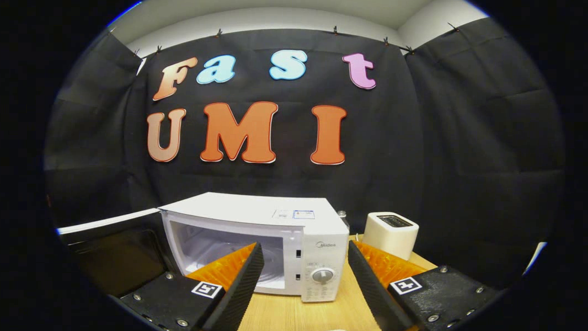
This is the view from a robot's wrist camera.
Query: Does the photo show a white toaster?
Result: Yep
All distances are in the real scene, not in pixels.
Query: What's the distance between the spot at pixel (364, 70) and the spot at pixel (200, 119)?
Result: 0.954 metres
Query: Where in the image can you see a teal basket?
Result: This image doesn't seem to have a teal basket in it.
